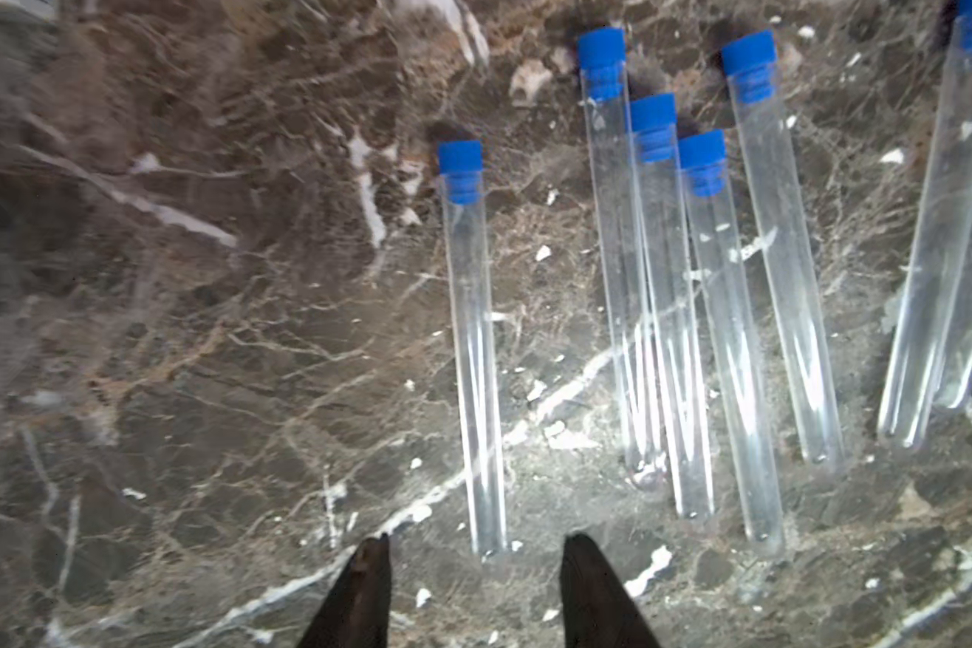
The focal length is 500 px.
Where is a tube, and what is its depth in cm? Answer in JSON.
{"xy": [462, 154], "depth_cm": 17.4}
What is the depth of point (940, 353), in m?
0.19
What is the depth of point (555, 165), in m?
0.18
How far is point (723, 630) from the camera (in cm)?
21.1
